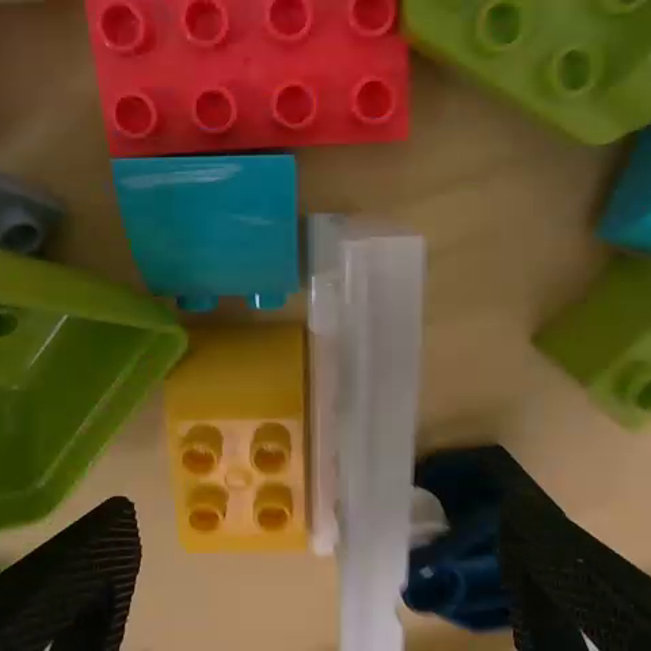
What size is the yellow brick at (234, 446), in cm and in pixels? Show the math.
Real size ≈ 5.5 cm
Opposite edges: (234, 326), (235, 551)
Size in the image = √((235 − 234)² + (551 − 326)²) = 225 px
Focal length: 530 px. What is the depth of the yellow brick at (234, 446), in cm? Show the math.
Distance = focal length × real size / size in the image = 530 × 5.5 / 225 = 13.0 cm
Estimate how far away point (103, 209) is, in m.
0.124
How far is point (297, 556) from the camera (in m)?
0.160
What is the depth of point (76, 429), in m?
0.114
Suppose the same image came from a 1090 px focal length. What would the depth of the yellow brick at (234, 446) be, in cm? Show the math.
Distance = focal length × real size / size in the image = 1090 × 5.5 / 225 = 26.6 cm
